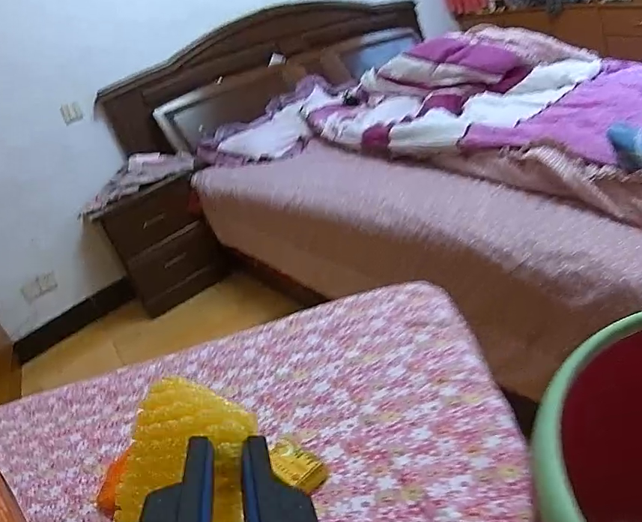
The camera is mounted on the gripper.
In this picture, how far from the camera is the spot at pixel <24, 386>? The spot at pixel <24, 386> sits about 1.663 meters away.
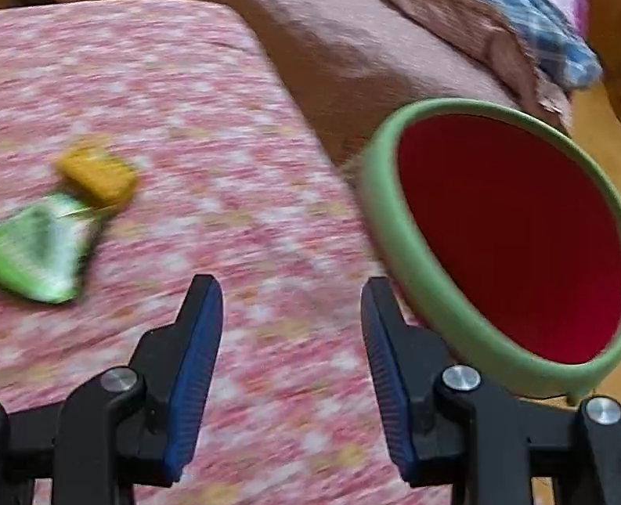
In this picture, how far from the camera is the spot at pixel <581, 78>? The spot at pixel <581, 78> sits about 0.708 meters away.
